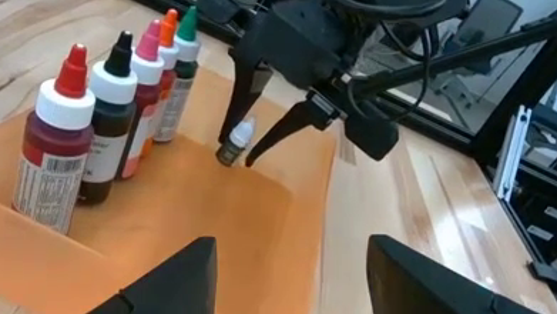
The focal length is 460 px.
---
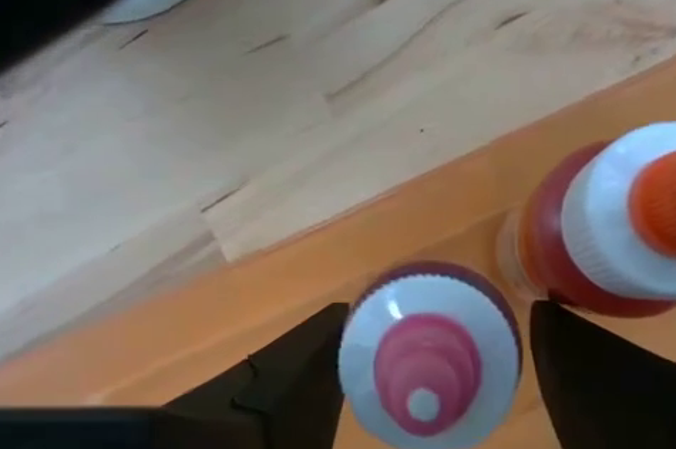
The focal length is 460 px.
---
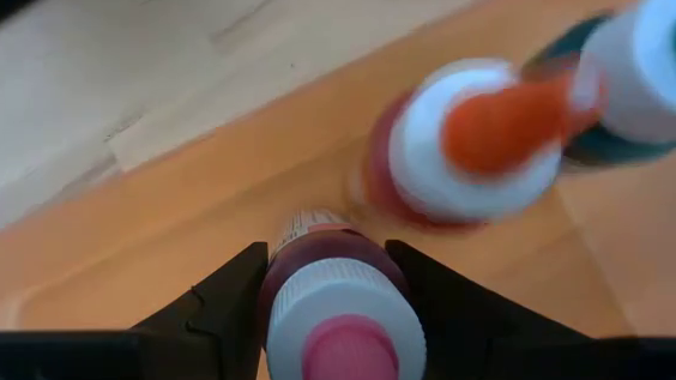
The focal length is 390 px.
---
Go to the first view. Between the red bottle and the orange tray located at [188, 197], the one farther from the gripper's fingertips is the orange tray.
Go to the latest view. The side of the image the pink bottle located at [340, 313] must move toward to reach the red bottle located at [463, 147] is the right.
